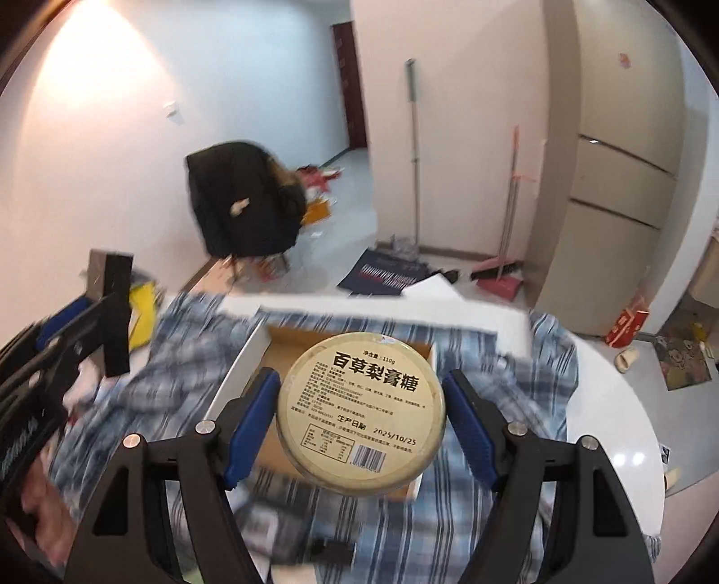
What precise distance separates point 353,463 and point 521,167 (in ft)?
5.005

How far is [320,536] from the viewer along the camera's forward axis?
207mm

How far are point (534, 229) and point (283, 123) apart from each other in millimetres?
2536

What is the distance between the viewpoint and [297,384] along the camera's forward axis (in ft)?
0.340

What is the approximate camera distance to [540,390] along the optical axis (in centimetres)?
27.2

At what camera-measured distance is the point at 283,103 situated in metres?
2.284

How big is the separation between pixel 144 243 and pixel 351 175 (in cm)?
243.4

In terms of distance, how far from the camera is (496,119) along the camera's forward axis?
100.9cm

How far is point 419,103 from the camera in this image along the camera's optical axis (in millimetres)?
1098

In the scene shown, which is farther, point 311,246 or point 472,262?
point 311,246

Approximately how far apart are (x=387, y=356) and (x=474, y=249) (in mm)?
1626

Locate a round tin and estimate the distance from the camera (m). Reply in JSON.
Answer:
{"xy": [362, 409], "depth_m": 0.099}

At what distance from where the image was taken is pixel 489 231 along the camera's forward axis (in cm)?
143.5

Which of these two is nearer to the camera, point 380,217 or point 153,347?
point 153,347

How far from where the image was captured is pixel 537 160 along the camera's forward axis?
1056 millimetres

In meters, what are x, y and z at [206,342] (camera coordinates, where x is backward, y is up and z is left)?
(-0.398, -0.069, 0.248)

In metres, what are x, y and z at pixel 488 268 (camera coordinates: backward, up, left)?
(-1.375, 0.170, -0.707)

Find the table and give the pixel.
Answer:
(624, 418)

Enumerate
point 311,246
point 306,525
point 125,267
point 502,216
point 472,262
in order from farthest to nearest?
point 311,246 > point 472,262 > point 502,216 > point 306,525 > point 125,267
